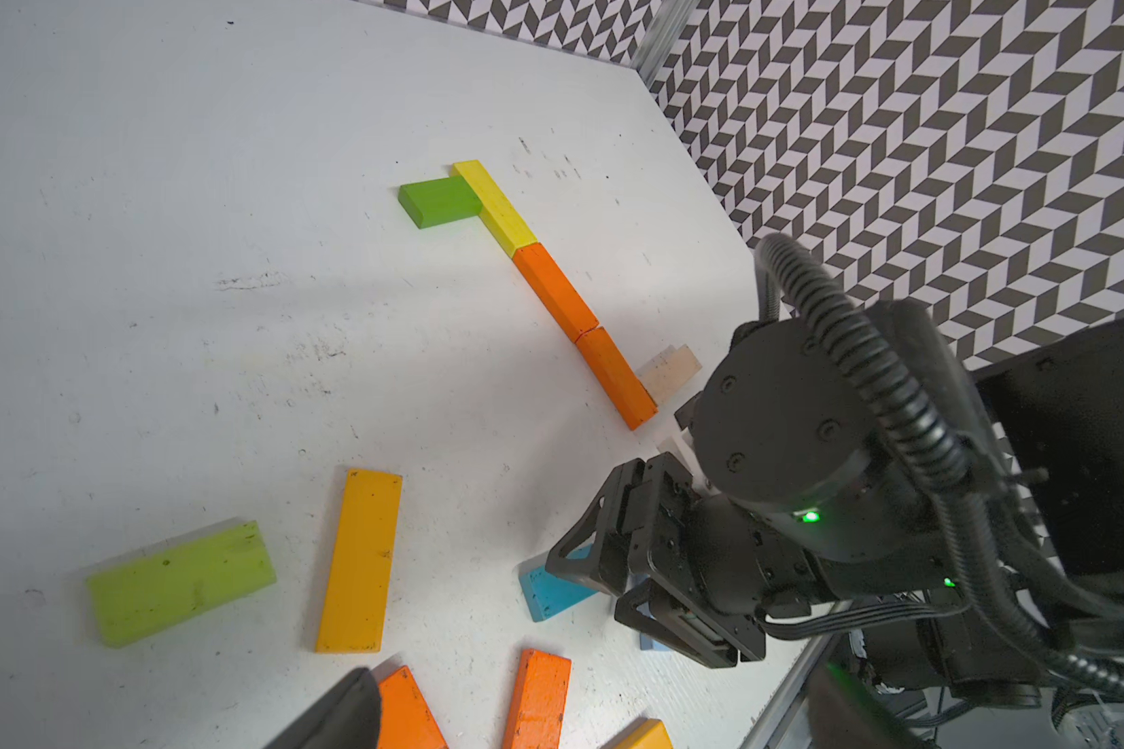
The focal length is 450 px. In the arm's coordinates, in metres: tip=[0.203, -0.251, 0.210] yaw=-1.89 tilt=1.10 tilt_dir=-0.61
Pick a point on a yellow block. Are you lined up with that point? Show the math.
Yellow block: pixel (360, 560)
Where the gripper would land if it went straight down: (391, 699)
Gap right in the image ≈ -0.030 m
Gap up in the image ≈ 0.059 m
Image right, in the arm's axes = (cos(yaw), sin(yaw)) = (cos(-1.89), sin(-1.89)) = (-0.314, -0.949)
Image up, in the arm's axes = (-sin(yaw), cos(yaw)) = (0.949, -0.314)
Move = gap right × image right + gap up × image up = -0.030 × (-0.314, -0.949) + 0.059 × (0.949, -0.314) = (0.065, 0.010) m
Target = tip + move = (0.203, -0.251) + (0.065, 0.010) = (0.268, -0.241) m
Distance to move = √(0.065² + 0.010²) = 0.066 m
Lined up (within 0.02 m)? 0.066 ≥ 0.02, so no
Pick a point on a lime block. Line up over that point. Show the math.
Lime block: pixel (180, 581)
Where the gripper would land if it went straight down: (391, 699)
Gap right in the image ≈ -0.102 m
Gap up in the image ≈ 0.041 m
Image right, in the arm's axes = (cos(yaw), sin(yaw)) = (cos(-1.89), sin(-1.89)) = (-0.314, -0.949)
Image up, in the arm's axes = (-sin(yaw), cos(yaw)) = (0.949, -0.314)
Move = gap right × image right + gap up × image up = -0.102 × (-0.314, -0.949) + 0.041 × (0.949, -0.314) = (0.071, 0.084) m
Target = tip + move = (0.203, -0.251) + (0.071, 0.084) = (0.274, -0.167) m
Distance to move = √(0.071² + 0.084²) = 0.110 m
Lined up to begin with (within 0.02 m)? 0.110 ≥ 0.02, so no
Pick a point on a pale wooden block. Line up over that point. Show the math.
Pale wooden block: pixel (671, 369)
Where the gripper would land if it went straight down: (391, 699)
Gap right in the image ≈ 0.212 m
Gap up in the image ≈ 0.267 m
Image right, in the arm's axes = (cos(yaw), sin(yaw)) = (cos(-1.89), sin(-1.89)) = (-0.314, -0.949)
Image up, in the arm's axes = (-sin(yaw), cos(yaw)) = (0.949, -0.314)
Move = gap right × image right + gap up × image up = 0.212 × (-0.314, -0.949) + 0.267 × (0.949, -0.314) = (0.187, -0.285) m
Target = tip + move = (0.203, -0.251) + (0.187, -0.285) = (0.390, -0.536) m
Distance to move = √(0.187² + (-0.285)²) = 0.341 m
Lined up to begin with (within 0.02 m)? 0.341 ≥ 0.02, so no
